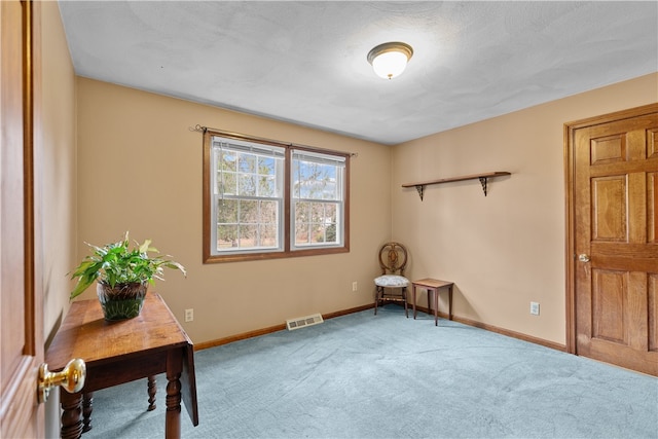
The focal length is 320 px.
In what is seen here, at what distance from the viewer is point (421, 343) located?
3180mm

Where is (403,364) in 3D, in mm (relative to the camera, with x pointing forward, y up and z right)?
(2727, -1250, 643)

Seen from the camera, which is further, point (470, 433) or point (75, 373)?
point (470, 433)

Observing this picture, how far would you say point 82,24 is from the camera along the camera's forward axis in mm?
1905

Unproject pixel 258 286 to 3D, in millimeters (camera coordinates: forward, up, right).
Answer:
(3463, -732, -771)

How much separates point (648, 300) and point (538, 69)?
2063 millimetres

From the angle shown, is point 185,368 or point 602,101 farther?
point 602,101

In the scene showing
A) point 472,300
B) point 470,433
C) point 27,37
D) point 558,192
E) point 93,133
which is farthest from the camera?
point 472,300

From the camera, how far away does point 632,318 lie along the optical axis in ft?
8.59

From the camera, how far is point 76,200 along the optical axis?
2498mm

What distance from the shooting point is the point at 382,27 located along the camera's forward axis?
191 centimetres

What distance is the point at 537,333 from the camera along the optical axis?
10.5ft

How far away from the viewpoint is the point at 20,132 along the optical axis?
24.4 inches

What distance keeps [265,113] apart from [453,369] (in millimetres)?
3054

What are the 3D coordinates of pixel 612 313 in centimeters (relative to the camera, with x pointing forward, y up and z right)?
(274, -81, 245)

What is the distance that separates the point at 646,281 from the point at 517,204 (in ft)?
3.88

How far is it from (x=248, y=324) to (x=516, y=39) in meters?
3.36

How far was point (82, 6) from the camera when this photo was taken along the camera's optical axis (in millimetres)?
1756

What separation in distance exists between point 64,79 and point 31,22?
1.73 meters

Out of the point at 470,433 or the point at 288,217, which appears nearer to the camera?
the point at 470,433

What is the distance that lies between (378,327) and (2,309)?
3.52 meters

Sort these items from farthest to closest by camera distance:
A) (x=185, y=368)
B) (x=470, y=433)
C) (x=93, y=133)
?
(x=93, y=133) > (x=470, y=433) > (x=185, y=368)

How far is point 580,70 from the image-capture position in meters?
2.49
